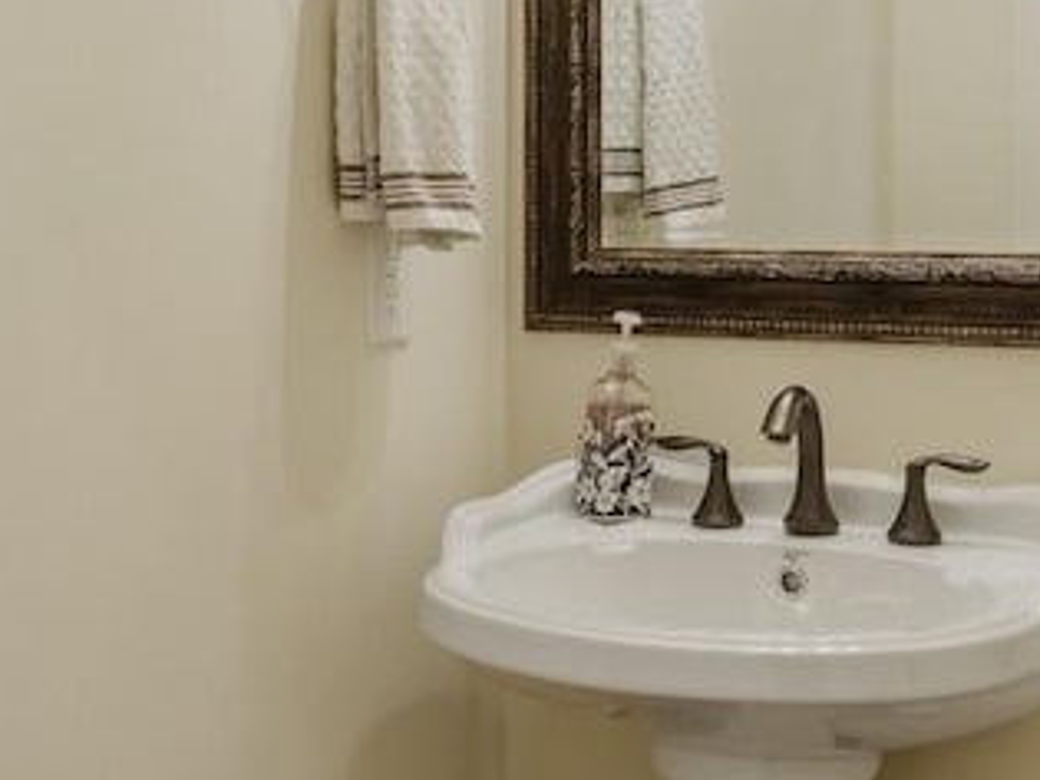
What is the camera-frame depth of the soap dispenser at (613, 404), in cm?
218.6
